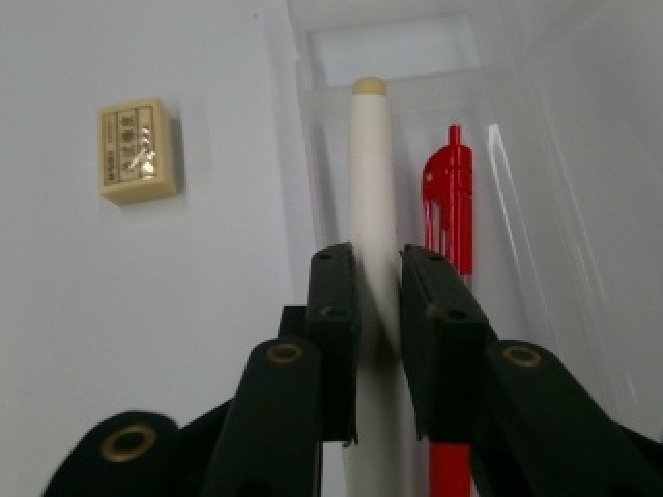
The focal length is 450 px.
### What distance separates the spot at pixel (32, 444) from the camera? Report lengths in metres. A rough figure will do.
about 0.14 metres

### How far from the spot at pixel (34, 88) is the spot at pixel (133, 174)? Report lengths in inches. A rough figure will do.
about 3 inches

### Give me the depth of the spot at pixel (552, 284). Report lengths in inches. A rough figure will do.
about 6 inches

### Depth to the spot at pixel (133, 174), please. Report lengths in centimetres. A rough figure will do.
about 15 centimetres

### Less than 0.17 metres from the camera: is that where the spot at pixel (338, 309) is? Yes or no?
yes

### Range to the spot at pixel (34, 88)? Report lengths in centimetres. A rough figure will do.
about 17 centimetres

